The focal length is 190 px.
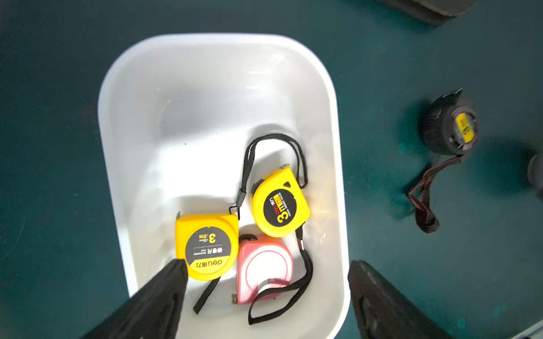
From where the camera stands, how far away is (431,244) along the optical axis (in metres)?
0.258

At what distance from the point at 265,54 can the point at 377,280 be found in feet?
0.510

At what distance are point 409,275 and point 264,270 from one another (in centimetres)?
20.8

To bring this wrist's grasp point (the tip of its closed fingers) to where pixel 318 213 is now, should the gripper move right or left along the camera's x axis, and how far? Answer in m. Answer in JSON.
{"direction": "right", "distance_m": 0.049}

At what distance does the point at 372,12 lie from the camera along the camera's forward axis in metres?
0.216

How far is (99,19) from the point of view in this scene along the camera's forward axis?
162 mm

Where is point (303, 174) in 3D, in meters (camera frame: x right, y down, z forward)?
(0.037, 0.010, 0.205)

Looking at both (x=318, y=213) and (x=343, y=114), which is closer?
(x=318, y=213)

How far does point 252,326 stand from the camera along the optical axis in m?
0.188

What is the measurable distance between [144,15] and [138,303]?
0.209 metres

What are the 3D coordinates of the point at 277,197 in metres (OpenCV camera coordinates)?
(0.008, 0.029, 0.182)

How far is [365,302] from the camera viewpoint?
86 mm

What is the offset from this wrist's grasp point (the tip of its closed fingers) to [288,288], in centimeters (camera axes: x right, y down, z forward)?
(2.0, 6.8, 9.9)

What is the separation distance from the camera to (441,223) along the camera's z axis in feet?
0.849

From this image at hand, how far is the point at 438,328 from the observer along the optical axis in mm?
60

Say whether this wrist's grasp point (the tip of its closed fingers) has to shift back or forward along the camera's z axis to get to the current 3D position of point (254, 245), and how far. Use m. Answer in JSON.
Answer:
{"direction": "forward", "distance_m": 0.091}

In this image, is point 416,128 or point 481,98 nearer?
point 416,128

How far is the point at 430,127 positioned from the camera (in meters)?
0.225

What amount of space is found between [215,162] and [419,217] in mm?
262

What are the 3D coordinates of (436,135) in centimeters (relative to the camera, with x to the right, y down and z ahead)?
(19.5, -3.3, 22.1)

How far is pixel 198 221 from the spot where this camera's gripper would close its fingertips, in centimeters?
9.4

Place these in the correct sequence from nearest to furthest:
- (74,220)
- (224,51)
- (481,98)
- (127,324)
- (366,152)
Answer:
1. (127,324)
2. (224,51)
3. (74,220)
4. (366,152)
5. (481,98)

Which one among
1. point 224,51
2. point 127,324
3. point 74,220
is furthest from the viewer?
point 74,220

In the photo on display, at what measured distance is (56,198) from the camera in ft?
0.539

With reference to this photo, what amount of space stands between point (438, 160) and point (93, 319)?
420mm

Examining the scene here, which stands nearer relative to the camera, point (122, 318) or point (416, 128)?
point (122, 318)

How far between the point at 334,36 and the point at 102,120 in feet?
0.732
